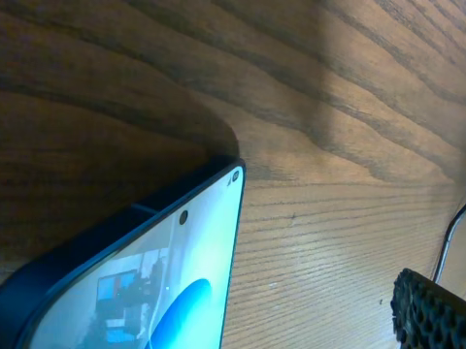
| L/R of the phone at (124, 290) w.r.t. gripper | left |
